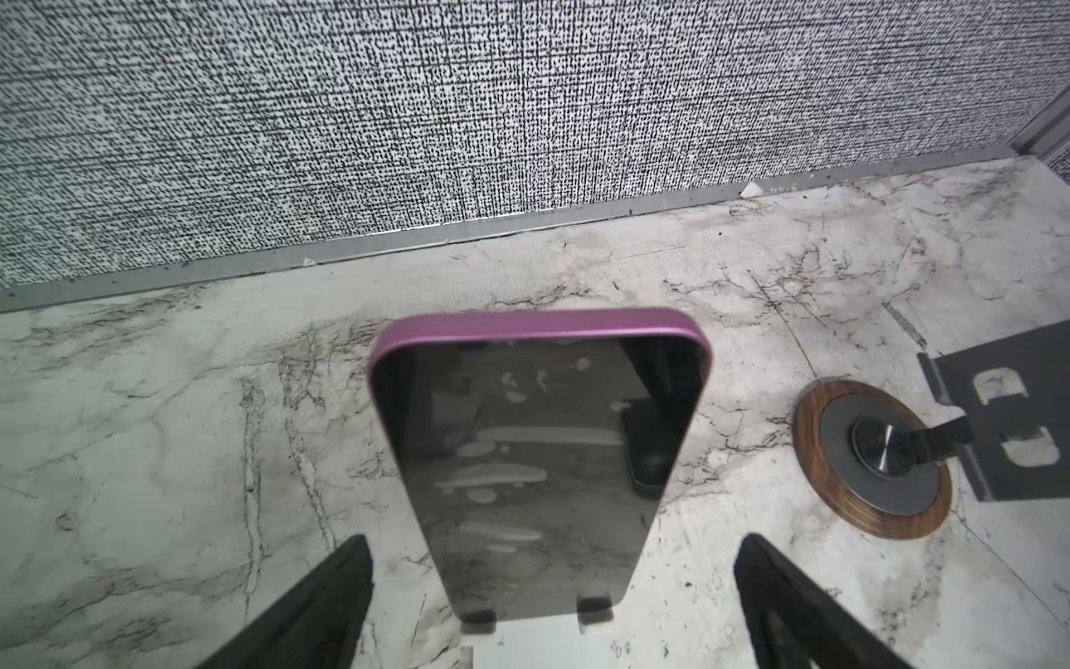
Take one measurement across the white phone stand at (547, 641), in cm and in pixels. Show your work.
True span: about 6.5 cm
Edges: (480, 641), (611, 641)
Apparent span = 611 - 480 = 131 px
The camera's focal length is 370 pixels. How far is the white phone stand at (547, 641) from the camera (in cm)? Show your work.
Distance from the camera = focal length * true span / apparent span = 370 * 6.5 / 131 = 18.4 cm
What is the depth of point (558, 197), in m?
0.35
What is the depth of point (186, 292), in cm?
27.6
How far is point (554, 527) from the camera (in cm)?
11.3
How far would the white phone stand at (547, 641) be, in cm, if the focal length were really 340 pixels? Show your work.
Distance from the camera = focal length * true span / apparent span = 340 * 6.5 / 131 = 16.9 cm
